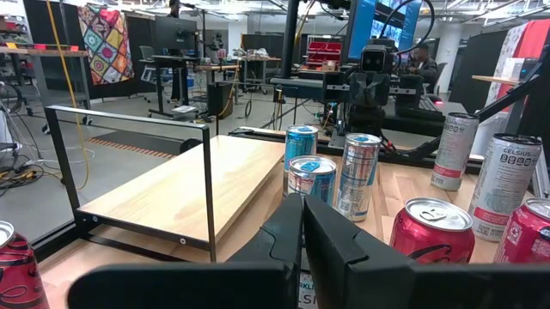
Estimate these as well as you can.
Leave the rightmost of the two items and take the other. Which one gets taken, the red Coca-Cola can seen at (432, 234) or the silver-and-blue can seen at (302, 134)? Answer: the silver-and-blue can
If you traced a finger across the picture starting from its left side, would it hit the red Coca-Cola can seen at (432, 234) after the silver-and-blue can seen at (302, 134)? Answer: yes
